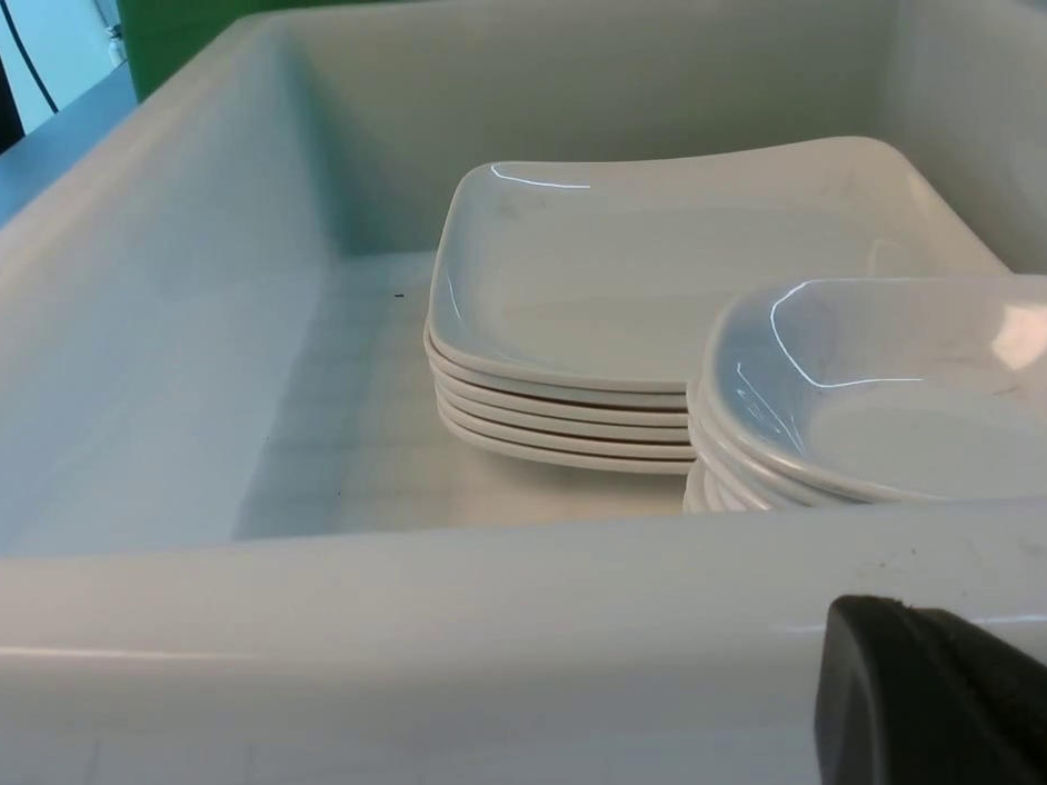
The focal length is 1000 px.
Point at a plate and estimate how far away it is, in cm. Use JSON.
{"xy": [600, 254], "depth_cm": 47.6}
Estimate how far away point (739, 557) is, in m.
0.145
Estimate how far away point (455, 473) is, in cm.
41.3
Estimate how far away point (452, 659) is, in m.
0.136
